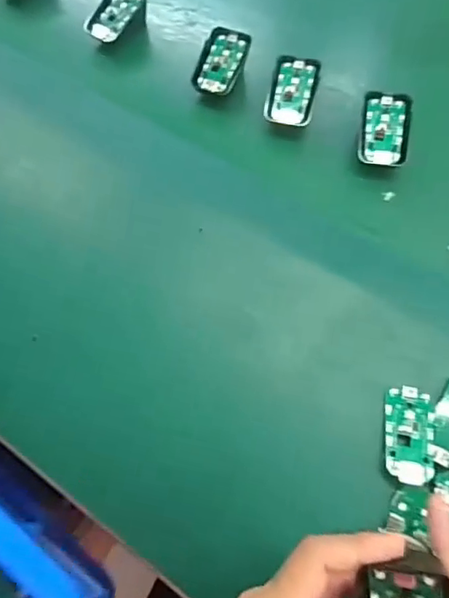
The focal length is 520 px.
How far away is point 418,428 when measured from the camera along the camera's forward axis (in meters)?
0.379

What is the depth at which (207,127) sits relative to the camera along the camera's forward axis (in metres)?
0.515

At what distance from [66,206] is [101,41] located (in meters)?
0.198

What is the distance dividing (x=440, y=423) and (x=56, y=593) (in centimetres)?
27.1

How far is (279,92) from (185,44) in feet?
0.455

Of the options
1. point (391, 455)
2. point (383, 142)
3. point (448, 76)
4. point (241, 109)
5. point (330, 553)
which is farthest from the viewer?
point (448, 76)

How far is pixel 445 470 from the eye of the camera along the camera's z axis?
36.5 centimetres

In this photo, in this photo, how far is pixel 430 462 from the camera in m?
0.369

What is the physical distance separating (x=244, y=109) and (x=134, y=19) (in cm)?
15.9

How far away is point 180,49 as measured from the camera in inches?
21.21

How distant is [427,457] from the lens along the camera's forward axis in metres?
0.370

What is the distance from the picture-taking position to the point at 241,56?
0.498m

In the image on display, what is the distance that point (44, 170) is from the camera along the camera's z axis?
47.9 centimetres

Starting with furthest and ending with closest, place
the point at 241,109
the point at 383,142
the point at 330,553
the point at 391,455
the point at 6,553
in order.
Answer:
the point at 241,109, the point at 383,142, the point at 391,455, the point at 6,553, the point at 330,553

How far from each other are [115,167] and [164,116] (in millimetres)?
76

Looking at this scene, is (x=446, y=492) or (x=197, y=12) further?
(x=197, y=12)

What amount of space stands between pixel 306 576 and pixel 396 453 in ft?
0.466

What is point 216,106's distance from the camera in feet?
1.717

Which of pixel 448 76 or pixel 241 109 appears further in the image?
pixel 448 76

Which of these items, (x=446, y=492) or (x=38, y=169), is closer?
(x=446, y=492)

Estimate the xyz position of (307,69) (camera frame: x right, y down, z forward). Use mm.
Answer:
(79, -221, 484)

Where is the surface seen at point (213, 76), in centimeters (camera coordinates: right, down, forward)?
(-1.1, -22.1, 49.6)

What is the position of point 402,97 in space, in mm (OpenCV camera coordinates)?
(162, -185, 471)
